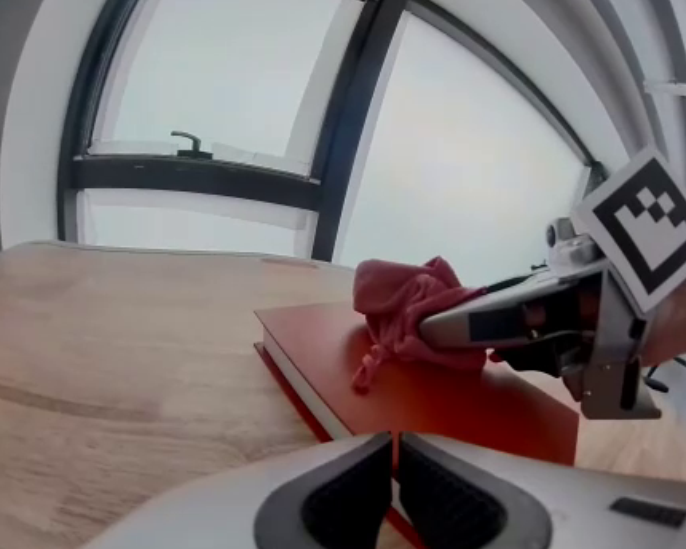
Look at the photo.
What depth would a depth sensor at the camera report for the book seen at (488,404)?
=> 12.4 cm
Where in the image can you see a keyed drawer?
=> Keyed drawer not visible
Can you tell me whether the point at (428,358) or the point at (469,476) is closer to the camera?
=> The point at (469,476)
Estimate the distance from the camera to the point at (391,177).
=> 92.5 cm
